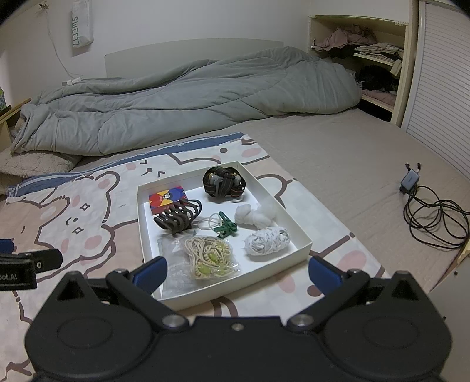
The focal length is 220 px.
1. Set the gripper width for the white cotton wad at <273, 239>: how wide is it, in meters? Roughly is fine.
roughly 0.04 meters
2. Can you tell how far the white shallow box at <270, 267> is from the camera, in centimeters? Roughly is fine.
roughly 33 centimeters
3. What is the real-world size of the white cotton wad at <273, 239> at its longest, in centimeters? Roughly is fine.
roughly 8 centimeters
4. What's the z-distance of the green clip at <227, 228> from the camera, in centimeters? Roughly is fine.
roughly 42 centimeters
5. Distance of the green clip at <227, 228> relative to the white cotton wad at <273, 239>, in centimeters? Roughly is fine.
roughly 10 centimeters
